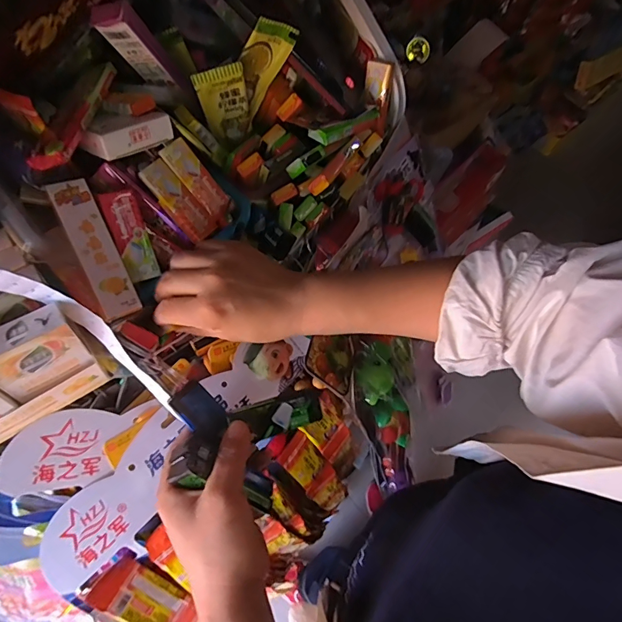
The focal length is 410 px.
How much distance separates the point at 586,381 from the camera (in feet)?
0.860

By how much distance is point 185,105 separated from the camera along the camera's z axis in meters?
0.400

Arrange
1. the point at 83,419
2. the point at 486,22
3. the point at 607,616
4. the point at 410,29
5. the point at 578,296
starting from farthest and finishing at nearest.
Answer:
the point at 486,22, the point at 410,29, the point at 83,419, the point at 578,296, the point at 607,616

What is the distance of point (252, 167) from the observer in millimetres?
432

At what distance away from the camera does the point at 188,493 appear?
29.4cm

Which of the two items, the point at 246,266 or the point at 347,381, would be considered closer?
the point at 246,266

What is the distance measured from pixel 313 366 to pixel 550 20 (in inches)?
43.30

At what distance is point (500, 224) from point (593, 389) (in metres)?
1.109

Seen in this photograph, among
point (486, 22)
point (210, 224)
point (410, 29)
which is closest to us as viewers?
point (210, 224)

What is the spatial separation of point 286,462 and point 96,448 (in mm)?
181

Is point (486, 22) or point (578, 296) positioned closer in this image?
point (578, 296)

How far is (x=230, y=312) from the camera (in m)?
0.318

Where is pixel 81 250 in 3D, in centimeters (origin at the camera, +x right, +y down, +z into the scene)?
(-19.0, -5.0, 34.0)

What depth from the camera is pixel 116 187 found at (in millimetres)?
370

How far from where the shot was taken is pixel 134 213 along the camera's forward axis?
0.364m

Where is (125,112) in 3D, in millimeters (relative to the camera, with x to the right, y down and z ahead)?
(-159, -170, 352)

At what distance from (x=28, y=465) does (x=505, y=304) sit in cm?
39.6

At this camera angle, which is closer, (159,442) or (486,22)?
(159,442)

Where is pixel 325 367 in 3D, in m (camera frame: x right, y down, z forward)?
(0.014, 0.054, 0.395)

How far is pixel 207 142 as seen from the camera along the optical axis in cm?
41.8

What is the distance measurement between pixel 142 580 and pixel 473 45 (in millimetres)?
1174

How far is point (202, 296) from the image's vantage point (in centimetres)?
31.2

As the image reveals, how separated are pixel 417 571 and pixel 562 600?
0.078 meters
